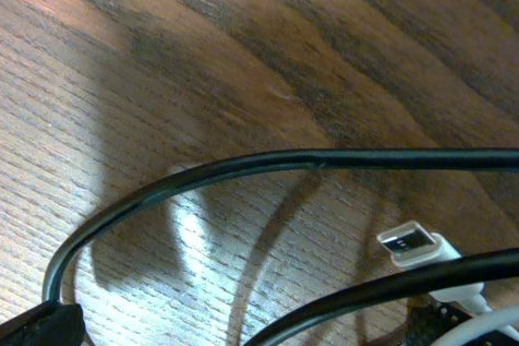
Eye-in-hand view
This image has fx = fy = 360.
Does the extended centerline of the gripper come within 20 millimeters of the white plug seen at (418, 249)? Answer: no
